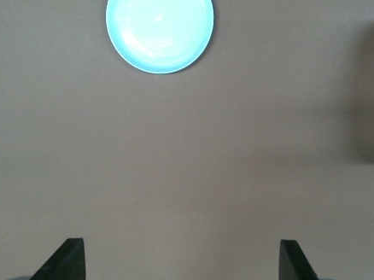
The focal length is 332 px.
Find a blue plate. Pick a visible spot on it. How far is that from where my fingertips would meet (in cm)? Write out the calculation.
Where the fingertips would meet: at (181, 258), depth ~ 16.4 cm
Blue plate: at (160, 16), depth ~ 57.6 cm
Forward = object depth - fingertip depth = 57.6 - 16.4 = 41.2 cm
Right of the fingertips ~ -6.4 cm
Down from the fingertips ~ -26.6 cm
Total distance = sqrt(forward**2 + right**2 + down**2) = sqrt(41.2**2 + (-6.4)**2 + (-26.6)**2) = 49.5 cm
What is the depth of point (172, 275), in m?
0.68
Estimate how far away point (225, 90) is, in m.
0.60
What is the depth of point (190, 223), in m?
0.65
